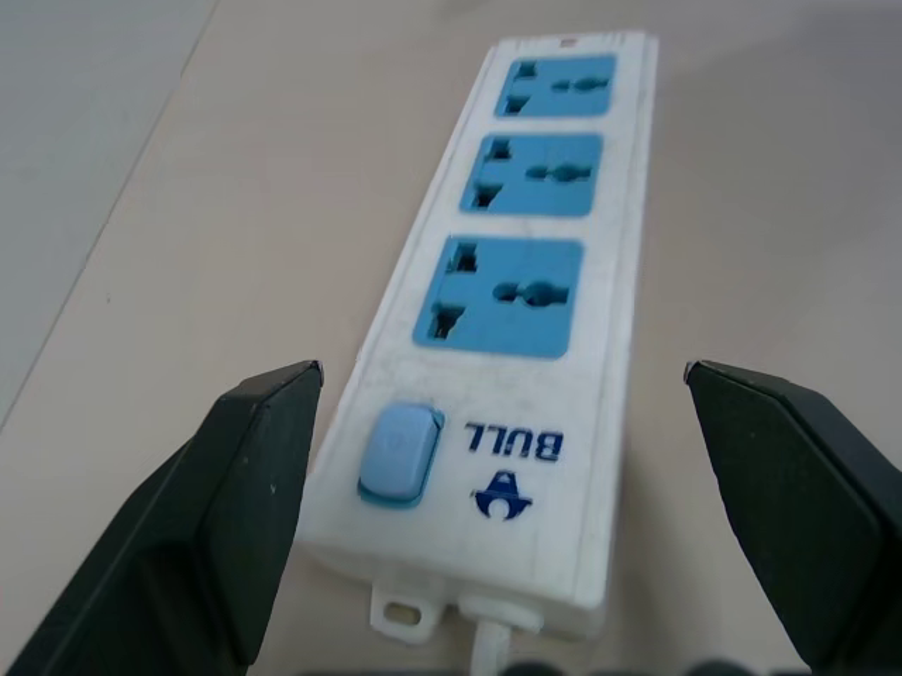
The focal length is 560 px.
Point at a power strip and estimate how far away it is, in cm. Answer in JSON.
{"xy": [465, 478], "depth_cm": 10.1}
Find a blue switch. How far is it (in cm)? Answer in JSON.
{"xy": [399, 454], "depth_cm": 10.3}
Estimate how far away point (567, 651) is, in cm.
10.8
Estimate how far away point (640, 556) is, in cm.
11.4
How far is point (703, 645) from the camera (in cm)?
10.2
